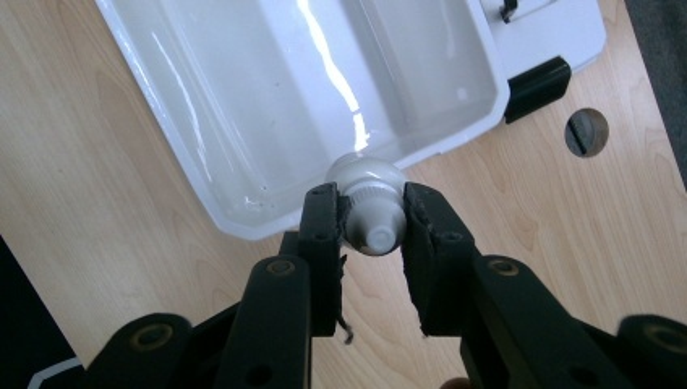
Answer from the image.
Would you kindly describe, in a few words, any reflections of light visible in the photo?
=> Bright streaks on glossy white plastic.
Please tell me whether the surface at (313, 78) or the surface at (467, 72) is farther from the camera. Use a full sentence.
=> In terms of distance to the camera, between the surface at (313, 78) and the surface at (467, 72) the larger belongs to the surface at (313, 78).
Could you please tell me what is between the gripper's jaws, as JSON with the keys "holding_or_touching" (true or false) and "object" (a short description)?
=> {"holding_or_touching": true, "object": "pale bottle-like object with a ridged grey cap"}
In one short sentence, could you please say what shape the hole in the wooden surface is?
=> The hole in the wooden surface is round.
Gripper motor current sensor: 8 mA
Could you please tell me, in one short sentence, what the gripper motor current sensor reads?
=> The gripper motor current sensor reads 8 mA.
Is the surface at (462, 23) nearer the camera than the white tub at (268, 89), or is it the reverse? Use a full sentence.
=> Between the surface at (462, 23) and the white tub at (268, 89), the one more in the foreground is the surface at (462, 23).
Tell me the distance between the white tub at (268, 89) and the surface at (462, 23). Use a full sentence.
=> The distance from the white tub at (268, 89) to the surface at (462, 23) is 163mm.
